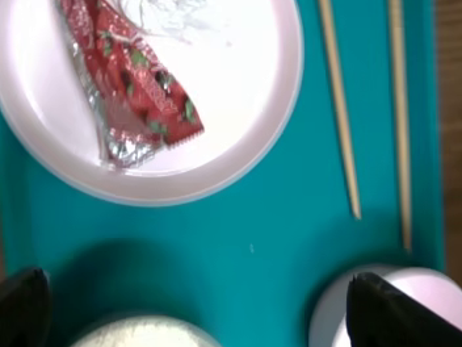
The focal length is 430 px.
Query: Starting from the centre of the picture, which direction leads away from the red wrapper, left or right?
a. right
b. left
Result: a
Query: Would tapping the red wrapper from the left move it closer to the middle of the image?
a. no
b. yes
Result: b
